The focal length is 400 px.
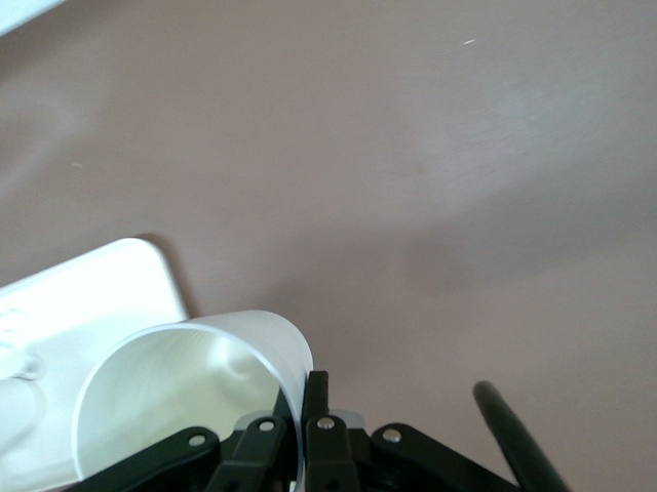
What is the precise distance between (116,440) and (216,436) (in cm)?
5.9

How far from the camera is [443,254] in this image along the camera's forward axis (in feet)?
1.118

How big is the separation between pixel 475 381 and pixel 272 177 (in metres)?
0.256

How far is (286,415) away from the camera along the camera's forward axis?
4.99 inches

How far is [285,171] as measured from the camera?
357 mm

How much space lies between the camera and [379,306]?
1.166ft

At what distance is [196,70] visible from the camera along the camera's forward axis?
1.187 feet

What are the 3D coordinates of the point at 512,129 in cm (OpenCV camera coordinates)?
(14.8, -9.6, 32.1)

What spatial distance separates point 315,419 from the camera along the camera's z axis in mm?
120

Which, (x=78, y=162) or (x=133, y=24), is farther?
(x=78, y=162)

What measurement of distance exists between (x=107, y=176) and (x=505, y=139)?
370 millimetres

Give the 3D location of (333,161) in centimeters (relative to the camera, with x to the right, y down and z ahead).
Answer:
(0.2, -7.6, 34.9)

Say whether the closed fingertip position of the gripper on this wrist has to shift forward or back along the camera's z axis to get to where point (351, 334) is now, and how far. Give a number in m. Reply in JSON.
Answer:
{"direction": "forward", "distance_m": 0.199}

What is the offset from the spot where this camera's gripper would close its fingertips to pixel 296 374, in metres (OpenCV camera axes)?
(-0.002, -0.012, -0.015)

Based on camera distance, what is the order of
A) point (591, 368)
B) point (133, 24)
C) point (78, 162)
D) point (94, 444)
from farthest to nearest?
point (78, 162)
point (133, 24)
point (591, 368)
point (94, 444)

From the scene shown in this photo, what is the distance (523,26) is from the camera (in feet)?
1.023

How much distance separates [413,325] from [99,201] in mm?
328

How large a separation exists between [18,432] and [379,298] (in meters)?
0.429

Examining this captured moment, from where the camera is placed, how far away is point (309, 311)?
36.7cm

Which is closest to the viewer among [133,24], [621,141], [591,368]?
[621,141]

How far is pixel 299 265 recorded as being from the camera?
365 millimetres

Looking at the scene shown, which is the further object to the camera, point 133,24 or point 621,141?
point 133,24

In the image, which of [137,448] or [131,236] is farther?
[131,236]

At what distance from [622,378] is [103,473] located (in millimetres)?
379

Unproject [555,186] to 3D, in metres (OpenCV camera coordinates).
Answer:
(0.182, -0.050, 0.320)

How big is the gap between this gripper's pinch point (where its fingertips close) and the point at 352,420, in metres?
0.031

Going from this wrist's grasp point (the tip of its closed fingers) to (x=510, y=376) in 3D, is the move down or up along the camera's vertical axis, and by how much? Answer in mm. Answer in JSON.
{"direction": "down", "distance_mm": 52}
